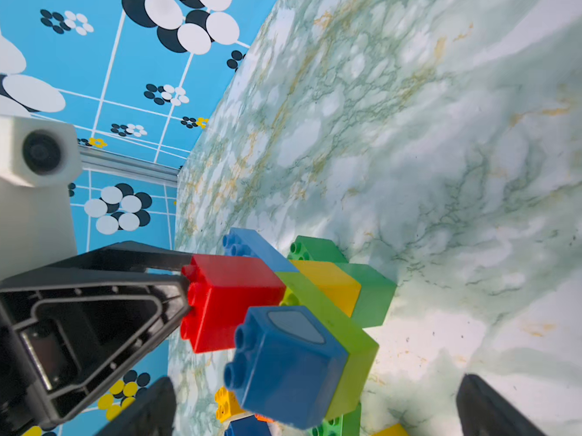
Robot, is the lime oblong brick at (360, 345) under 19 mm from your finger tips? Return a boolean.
false
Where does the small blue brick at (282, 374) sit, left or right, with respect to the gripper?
I'd say left.
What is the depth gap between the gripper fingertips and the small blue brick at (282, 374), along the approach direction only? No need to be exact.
1 cm forward.
